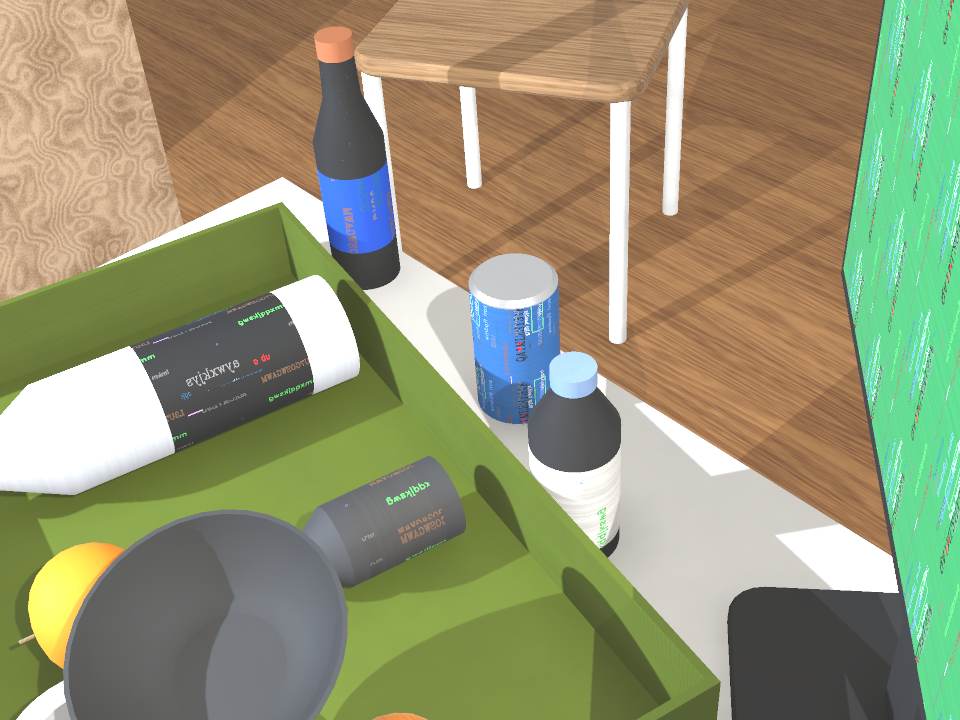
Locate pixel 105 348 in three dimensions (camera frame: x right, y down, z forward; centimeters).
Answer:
(-32.1, -1.0, 107.0)

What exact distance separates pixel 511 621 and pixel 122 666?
0.248 metres

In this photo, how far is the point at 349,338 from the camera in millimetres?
963

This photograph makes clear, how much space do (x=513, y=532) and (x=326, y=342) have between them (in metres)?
0.210

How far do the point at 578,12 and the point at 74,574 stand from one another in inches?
53.54

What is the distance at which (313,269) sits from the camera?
1070 mm

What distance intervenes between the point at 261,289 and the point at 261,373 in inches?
7.95

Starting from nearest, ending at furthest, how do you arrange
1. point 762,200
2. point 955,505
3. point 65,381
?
point 955,505
point 65,381
point 762,200

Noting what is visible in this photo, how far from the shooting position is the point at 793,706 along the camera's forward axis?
752 millimetres

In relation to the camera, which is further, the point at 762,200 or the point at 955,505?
the point at 762,200

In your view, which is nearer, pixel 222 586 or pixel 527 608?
pixel 222 586

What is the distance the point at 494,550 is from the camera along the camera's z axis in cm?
87.0

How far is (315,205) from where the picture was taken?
1.228 m

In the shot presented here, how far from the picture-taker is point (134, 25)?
303.9 centimetres

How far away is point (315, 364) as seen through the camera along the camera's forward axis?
0.956 m

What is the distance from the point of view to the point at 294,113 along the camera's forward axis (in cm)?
265.2

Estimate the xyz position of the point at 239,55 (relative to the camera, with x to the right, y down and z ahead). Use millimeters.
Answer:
(-555, -702, 2879)
